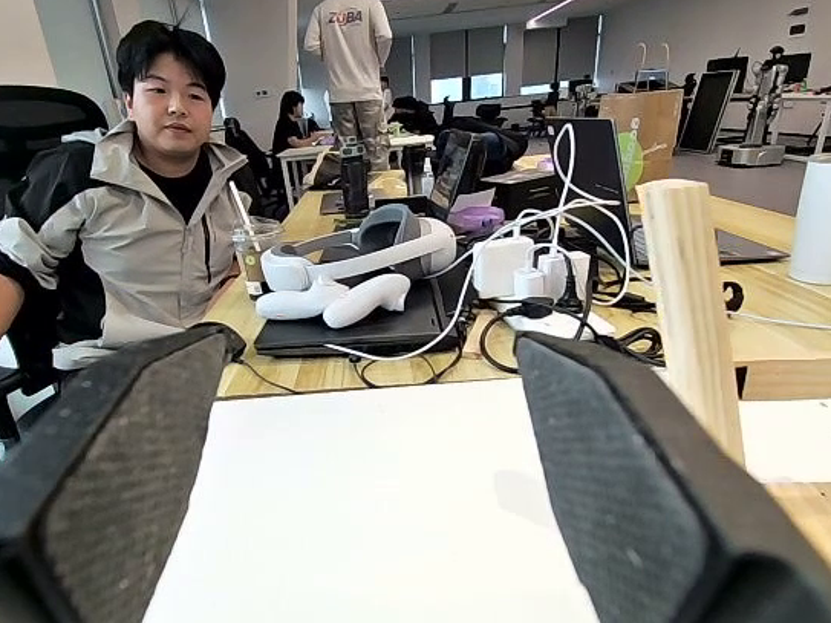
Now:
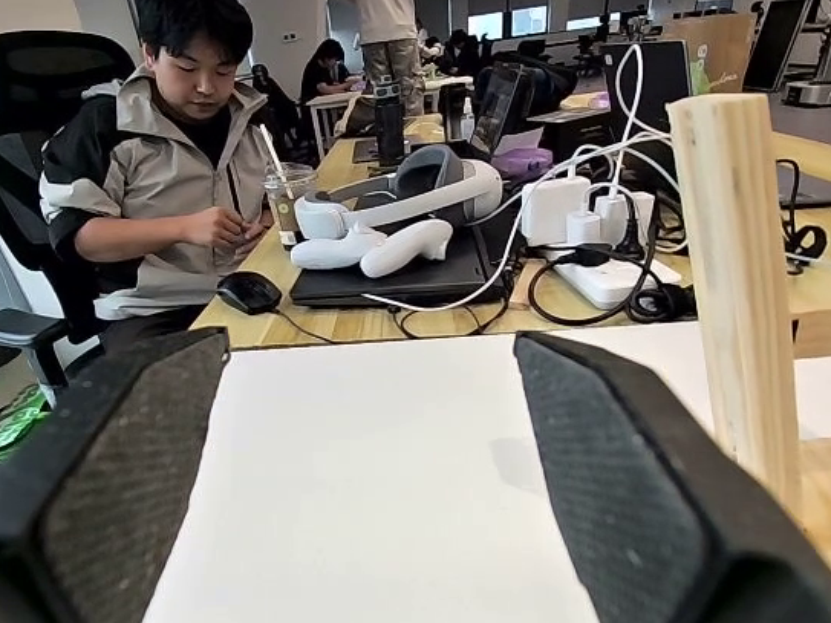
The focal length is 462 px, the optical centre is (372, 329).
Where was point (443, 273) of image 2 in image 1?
[401, 323]
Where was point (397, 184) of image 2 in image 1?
[360, 238]
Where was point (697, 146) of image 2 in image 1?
moved
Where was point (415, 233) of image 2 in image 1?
[375, 286]
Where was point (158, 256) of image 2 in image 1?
[123, 306]
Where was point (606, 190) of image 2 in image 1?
[547, 249]
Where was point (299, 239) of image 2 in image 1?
[264, 290]
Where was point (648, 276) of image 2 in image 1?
[585, 328]
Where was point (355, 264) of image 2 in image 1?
[319, 315]
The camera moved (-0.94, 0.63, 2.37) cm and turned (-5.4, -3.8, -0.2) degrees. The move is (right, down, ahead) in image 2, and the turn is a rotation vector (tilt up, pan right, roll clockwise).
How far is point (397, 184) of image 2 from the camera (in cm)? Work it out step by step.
Same point in image 1: (360, 238)
Lens distortion: small
With the camera's turn undone = (360, 238) rotated by (5.4, 3.8, 0.2) degrees = (391, 192)
Parallax in y = 192 − 184 = 8 px, too small to triangulate
Estimated depth ≈ 78.0 cm
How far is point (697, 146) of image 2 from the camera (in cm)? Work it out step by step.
Same point in image 1: it moved, so can't triangulate
Estimated depth ≈ 19.5 cm
